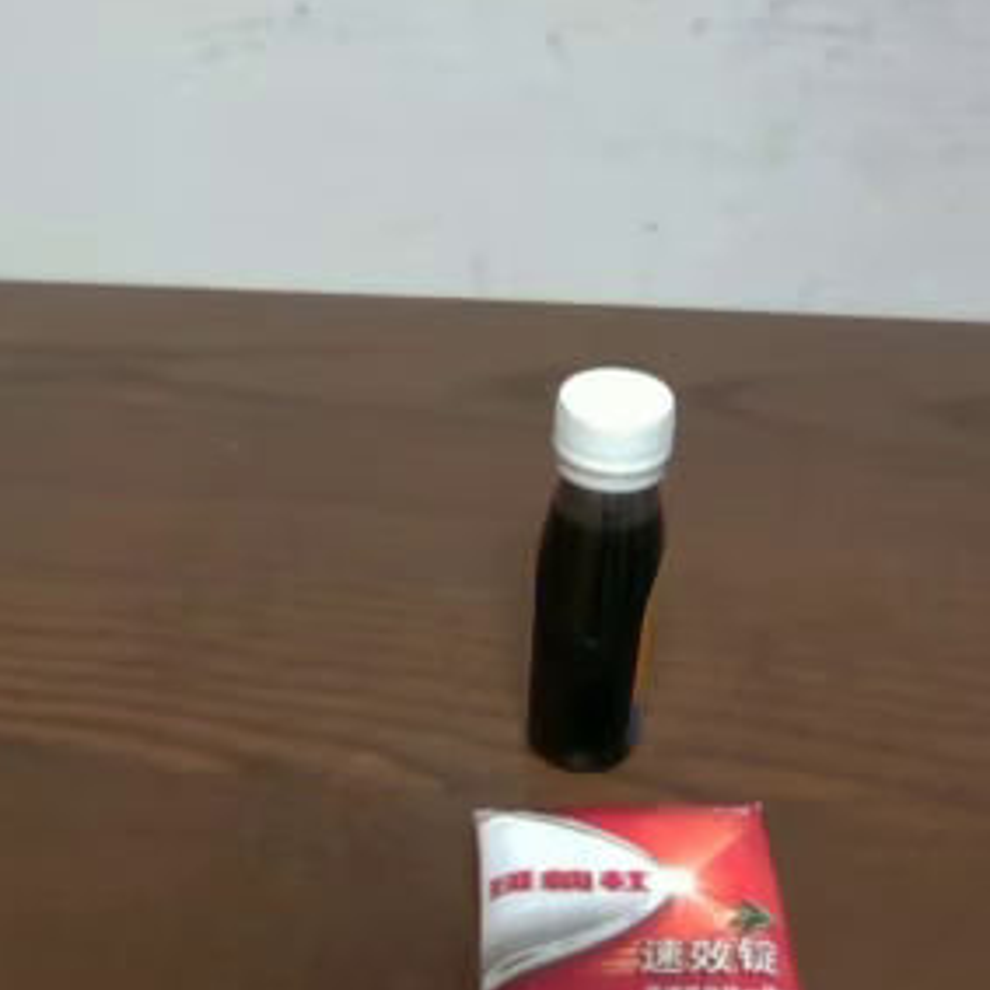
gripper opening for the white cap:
2.9 centimetres.
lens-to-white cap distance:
28.0 centimetres.
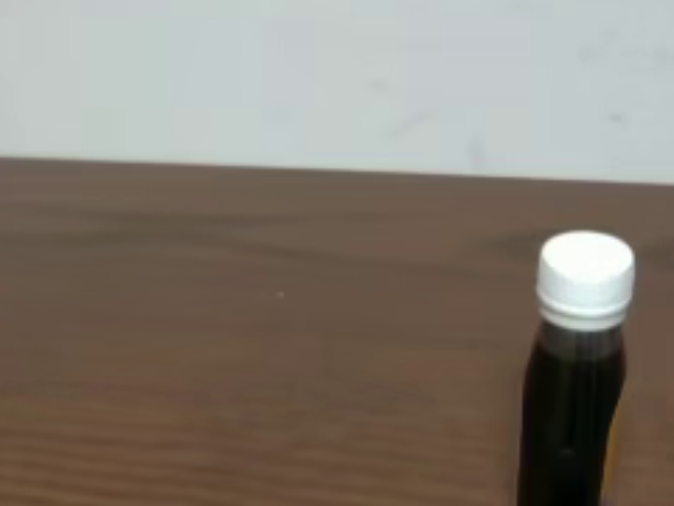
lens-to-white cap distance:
28.1 centimetres.
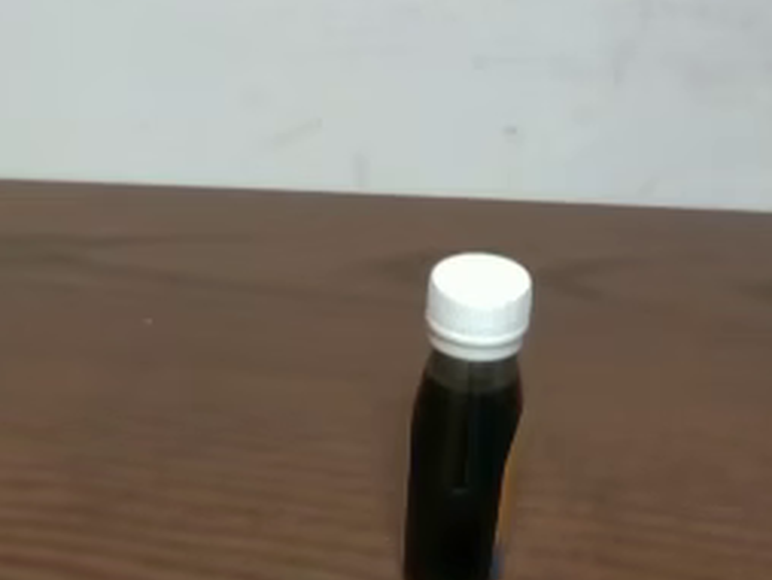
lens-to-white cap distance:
28.1 centimetres.
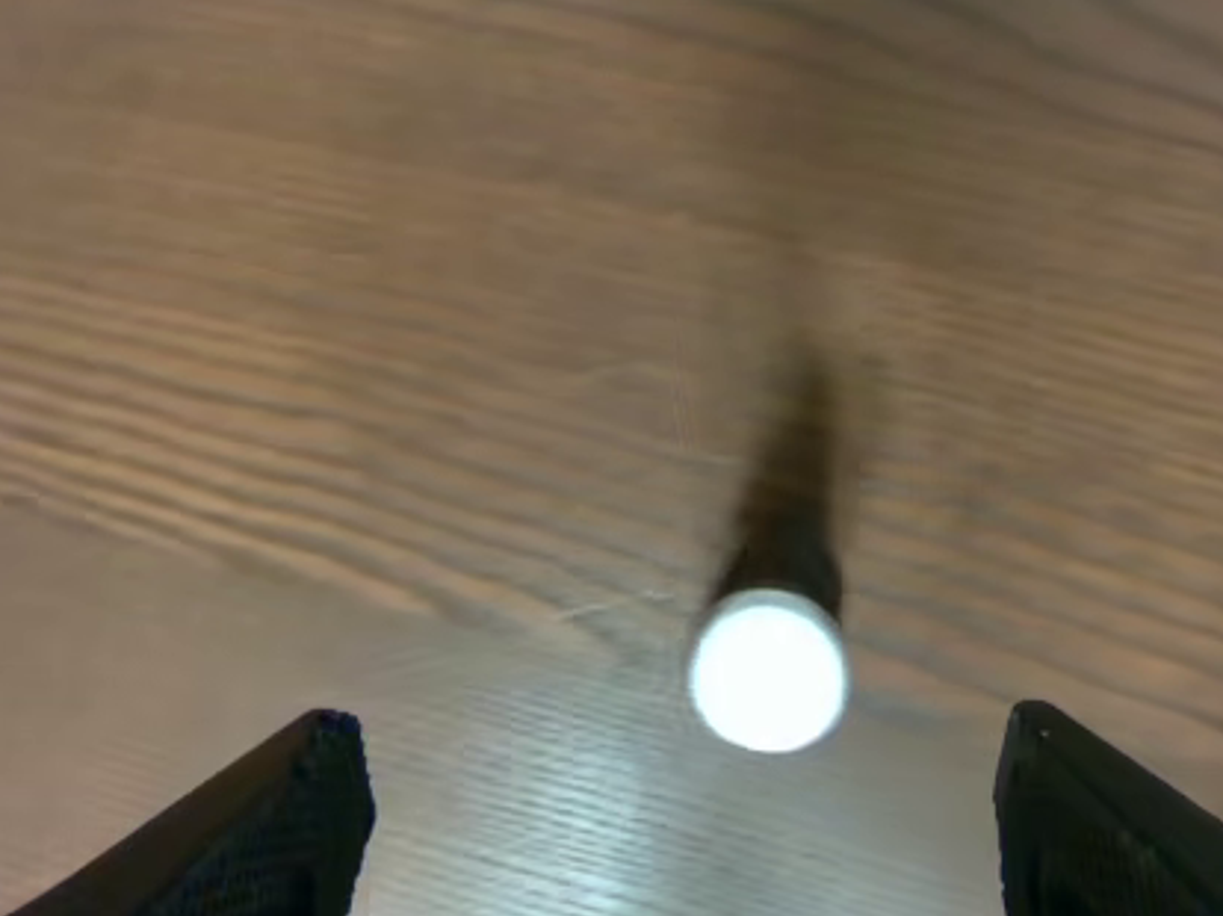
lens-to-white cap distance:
19.0 centimetres.
